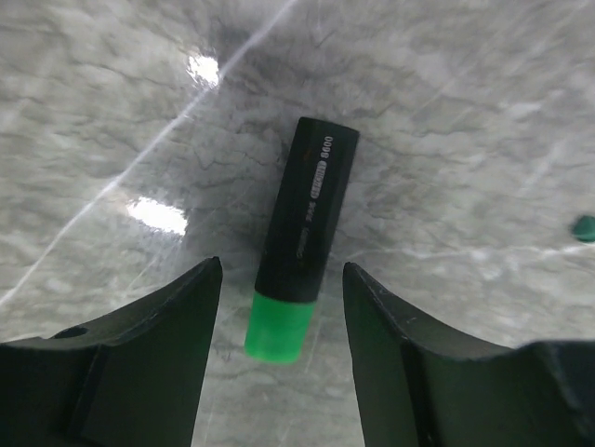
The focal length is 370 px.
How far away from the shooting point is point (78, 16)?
12.2 centimetres

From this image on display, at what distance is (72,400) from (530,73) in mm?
178

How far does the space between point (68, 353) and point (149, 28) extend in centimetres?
11.5

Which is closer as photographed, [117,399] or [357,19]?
[117,399]

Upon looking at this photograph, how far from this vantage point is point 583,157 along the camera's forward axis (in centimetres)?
15.9

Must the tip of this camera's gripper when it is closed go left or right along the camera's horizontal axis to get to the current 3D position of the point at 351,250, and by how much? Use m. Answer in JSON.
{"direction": "right", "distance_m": 0.031}

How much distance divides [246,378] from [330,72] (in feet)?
0.486

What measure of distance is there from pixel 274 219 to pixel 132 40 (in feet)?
0.262

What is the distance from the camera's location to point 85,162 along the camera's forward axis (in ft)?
0.455

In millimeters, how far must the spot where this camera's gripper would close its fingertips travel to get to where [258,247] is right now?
16

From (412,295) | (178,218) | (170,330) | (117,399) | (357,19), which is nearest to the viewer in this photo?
(117,399)

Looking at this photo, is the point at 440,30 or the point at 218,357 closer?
the point at 440,30

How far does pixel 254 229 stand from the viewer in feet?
0.510

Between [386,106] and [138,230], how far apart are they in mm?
112

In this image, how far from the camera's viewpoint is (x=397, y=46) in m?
0.135

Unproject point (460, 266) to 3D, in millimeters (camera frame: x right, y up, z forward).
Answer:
(78, -20, 173)

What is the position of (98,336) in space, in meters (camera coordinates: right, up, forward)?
(-0.039, -0.022, 0.071)

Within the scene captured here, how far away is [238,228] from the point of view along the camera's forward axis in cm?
15.5

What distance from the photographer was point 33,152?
13.5 cm

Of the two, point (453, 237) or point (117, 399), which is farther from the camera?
point (453, 237)

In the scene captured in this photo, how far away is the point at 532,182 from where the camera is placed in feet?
0.527

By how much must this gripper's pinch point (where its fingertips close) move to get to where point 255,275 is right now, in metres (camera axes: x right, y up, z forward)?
(-0.012, -0.004, 0.014)

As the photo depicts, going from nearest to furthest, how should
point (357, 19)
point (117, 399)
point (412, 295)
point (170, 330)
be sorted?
1. point (117, 399)
2. point (170, 330)
3. point (357, 19)
4. point (412, 295)

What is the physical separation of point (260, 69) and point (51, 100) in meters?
0.076

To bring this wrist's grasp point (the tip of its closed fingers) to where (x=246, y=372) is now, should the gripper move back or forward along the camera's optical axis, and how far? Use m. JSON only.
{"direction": "forward", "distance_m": 0.033}

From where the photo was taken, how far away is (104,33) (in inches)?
4.89

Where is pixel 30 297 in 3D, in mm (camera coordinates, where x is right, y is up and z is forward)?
(-116, -31, 156)
